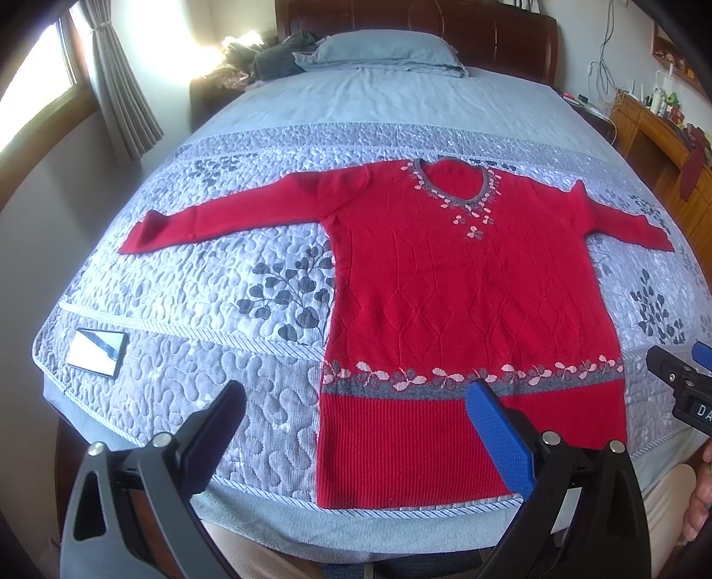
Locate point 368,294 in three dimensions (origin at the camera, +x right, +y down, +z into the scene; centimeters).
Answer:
(1.7, -1.2, 33.5)

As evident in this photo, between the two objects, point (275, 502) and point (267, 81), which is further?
point (267, 81)

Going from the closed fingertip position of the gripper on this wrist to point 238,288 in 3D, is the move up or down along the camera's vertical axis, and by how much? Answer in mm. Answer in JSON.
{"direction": "up", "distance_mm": 55}

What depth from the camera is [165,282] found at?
0.356 m

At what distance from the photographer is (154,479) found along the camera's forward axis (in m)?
0.047

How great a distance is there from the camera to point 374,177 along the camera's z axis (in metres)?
0.487

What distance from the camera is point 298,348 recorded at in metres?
0.298

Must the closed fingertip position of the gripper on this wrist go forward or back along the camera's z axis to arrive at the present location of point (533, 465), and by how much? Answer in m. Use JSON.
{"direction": "back", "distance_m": 0.072}

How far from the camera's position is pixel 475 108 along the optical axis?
702 mm

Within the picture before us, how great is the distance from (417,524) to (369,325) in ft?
0.763

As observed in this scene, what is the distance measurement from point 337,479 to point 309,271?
10.09 inches

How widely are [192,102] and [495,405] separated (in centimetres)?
200.2

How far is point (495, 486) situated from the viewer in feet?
0.670

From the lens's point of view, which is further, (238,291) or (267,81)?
(267,81)

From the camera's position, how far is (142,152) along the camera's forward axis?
79.2 centimetres

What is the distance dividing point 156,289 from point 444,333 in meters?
0.418

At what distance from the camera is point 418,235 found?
390 mm

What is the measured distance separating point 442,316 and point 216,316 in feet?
0.922

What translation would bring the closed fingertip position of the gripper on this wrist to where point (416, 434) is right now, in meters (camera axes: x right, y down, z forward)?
(0.061, 0.093, 0.111)

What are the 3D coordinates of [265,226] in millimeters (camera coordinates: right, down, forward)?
(-145, -126, 421)

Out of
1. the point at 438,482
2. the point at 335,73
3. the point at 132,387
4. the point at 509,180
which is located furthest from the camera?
the point at 335,73

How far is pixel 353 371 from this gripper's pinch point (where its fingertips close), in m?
0.152

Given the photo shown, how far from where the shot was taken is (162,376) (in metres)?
0.275

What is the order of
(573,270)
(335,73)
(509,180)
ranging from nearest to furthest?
(573,270) → (509,180) → (335,73)

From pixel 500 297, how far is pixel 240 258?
0.368m

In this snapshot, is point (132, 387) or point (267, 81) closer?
point (132, 387)

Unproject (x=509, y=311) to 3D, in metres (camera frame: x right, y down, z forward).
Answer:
(0.196, 0.011, 0.308)
